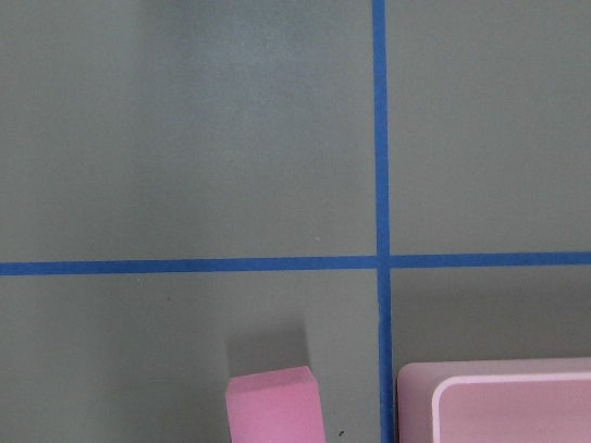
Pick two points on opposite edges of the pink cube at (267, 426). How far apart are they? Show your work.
Actual span ≈ 5.8 cm
Endpoints: (231, 432), (322, 418)
Span in pixels = √((322 - 231)² + (432 - 418)²) = 92 px
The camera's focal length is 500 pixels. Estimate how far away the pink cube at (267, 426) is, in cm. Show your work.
Depth = focal length · actual span / span in pixels = 500 · 5.8 / 92 = 31.5 cm
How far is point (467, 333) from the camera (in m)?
0.381
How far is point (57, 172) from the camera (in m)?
0.392
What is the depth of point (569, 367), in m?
0.323
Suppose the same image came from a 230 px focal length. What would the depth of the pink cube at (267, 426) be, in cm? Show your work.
Depth = focal length · actual span / span in pixels = 230 · 5.8 / 92 = 14.5 cm
